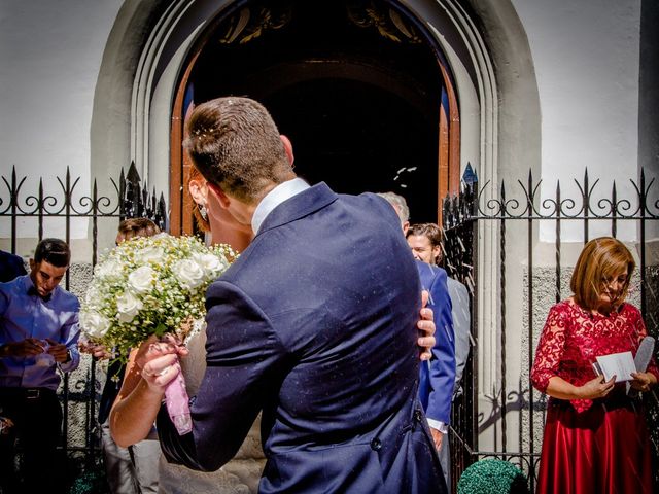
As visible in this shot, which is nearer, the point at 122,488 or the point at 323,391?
the point at 323,391

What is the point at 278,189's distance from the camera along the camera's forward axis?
171 centimetres

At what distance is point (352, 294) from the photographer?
63.4 inches

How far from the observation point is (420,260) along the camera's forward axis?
439cm

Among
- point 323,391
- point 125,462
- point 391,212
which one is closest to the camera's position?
point 323,391

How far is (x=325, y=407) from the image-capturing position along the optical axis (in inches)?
62.2

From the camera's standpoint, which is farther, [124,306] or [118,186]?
[118,186]

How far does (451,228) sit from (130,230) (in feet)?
8.77

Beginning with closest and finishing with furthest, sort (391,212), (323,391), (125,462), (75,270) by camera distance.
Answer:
(323,391)
(391,212)
(125,462)
(75,270)

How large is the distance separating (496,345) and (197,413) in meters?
4.65

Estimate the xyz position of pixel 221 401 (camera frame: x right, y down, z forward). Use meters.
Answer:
(-0.24, 0.34, 1.52)

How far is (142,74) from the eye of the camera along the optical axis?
615 cm

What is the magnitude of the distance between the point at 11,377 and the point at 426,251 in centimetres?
308

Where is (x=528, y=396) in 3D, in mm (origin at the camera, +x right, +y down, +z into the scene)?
(1708, 1284, 5906)

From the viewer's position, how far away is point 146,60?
615 cm

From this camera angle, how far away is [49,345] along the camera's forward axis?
193 inches

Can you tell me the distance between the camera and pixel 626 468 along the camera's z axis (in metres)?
3.99

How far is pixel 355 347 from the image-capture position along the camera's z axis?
161cm

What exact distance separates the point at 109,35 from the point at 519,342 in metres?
4.46

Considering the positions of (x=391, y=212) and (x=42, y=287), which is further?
(x=42, y=287)

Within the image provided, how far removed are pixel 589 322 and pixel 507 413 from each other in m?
2.02

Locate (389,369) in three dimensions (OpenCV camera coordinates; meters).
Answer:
(0.15, 0.30, 1.68)

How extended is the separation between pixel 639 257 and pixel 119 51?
4885 mm
